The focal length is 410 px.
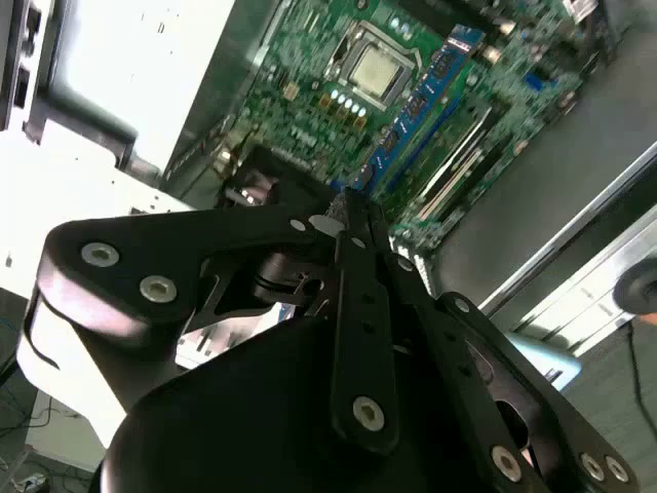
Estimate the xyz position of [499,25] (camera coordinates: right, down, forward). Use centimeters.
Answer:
(14.2, -18.0, 33.3)

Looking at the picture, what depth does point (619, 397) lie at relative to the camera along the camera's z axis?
167.0 centimetres

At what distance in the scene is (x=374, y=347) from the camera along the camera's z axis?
3.18 inches

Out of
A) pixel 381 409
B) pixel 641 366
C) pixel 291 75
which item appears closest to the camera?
pixel 381 409

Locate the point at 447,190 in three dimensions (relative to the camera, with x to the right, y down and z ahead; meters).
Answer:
(0.124, -0.054, 0.419)

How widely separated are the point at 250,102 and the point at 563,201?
286mm

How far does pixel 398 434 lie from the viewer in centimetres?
6.5

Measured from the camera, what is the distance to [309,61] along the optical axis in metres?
0.37

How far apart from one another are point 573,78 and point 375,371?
0.38 meters

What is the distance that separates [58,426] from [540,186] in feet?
7.85

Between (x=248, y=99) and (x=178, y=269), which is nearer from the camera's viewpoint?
(x=178, y=269)

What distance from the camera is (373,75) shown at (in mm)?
366

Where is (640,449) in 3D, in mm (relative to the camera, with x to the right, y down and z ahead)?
(1382, 911, 1780)

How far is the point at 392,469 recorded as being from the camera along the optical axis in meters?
0.07

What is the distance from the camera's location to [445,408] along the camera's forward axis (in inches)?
3.08

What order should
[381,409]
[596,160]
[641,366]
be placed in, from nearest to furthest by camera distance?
[381,409], [596,160], [641,366]

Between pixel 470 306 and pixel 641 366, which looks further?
pixel 641 366

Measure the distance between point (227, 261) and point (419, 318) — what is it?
0.05 metres

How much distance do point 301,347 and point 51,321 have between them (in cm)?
4.7

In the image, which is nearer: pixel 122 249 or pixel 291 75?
pixel 122 249

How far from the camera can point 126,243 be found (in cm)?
8.0

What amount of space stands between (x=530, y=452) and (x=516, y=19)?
346 mm

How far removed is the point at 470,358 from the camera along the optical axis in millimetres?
92
